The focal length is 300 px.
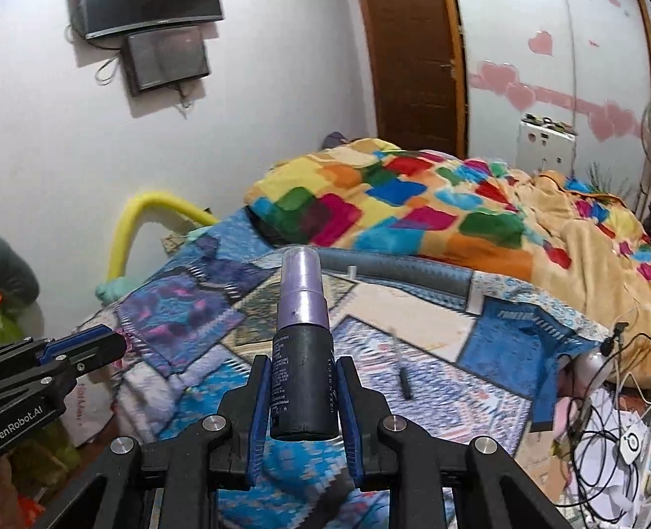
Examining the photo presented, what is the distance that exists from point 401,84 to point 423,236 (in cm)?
239.5

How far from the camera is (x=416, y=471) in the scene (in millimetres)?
54

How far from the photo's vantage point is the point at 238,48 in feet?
4.190

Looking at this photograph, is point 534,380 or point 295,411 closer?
point 295,411

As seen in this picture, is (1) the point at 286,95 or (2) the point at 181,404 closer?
(2) the point at 181,404

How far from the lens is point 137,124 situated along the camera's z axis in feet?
3.174

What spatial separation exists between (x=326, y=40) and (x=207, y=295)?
2267mm

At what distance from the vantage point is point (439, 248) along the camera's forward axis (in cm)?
54.3

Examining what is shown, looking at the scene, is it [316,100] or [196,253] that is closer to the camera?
[196,253]

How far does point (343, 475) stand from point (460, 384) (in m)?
0.188

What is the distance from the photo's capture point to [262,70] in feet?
4.816

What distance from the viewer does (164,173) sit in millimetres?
1150

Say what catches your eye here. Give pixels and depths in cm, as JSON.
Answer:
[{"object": "black spray bottle", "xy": [303, 360], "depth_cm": 10.2}]

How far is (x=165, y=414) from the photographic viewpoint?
36.4cm

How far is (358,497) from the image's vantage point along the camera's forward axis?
0.250m

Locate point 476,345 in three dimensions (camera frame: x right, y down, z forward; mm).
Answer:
(224, 112, 392)

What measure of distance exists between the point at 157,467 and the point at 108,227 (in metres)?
1.242

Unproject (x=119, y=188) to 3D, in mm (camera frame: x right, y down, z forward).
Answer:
(-807, -326, 980)
